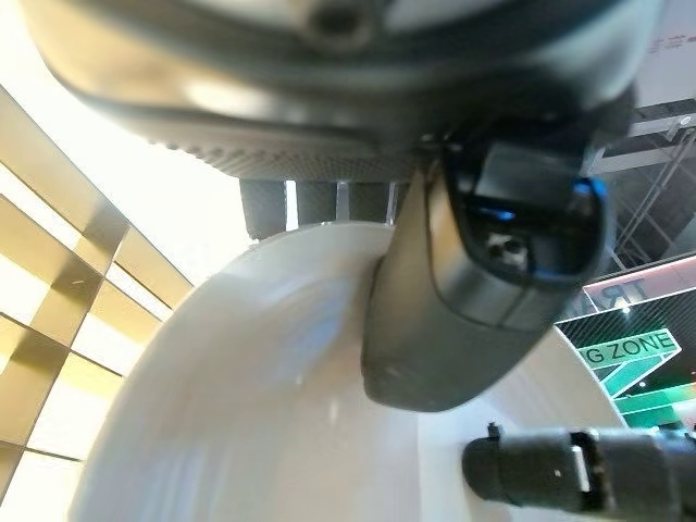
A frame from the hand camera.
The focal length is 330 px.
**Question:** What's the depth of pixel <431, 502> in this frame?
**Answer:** approx. 4.3 inches

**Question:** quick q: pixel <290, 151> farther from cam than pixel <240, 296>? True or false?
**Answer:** false

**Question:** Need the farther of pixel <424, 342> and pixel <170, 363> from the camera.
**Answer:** pixel <170, 363>

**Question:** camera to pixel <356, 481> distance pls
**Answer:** approx. 4.3 inches

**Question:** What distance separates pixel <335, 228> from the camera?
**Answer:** approx. 4.2 inches

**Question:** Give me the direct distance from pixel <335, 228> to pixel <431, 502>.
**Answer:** approx. 3.7 inches

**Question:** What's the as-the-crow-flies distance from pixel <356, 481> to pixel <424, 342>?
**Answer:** approx. 2.5 inches

